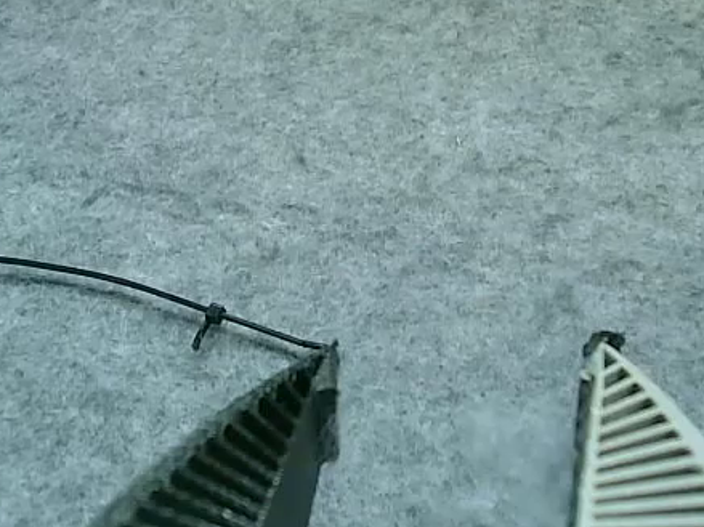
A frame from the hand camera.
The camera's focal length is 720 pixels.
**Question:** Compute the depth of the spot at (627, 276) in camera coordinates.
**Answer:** around 0.204 m

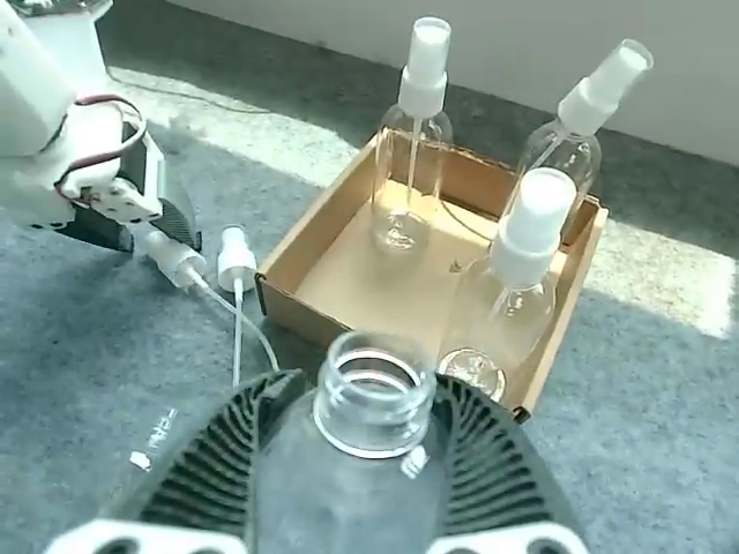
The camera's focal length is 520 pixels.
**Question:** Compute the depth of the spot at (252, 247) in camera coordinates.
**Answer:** around 0.333 m

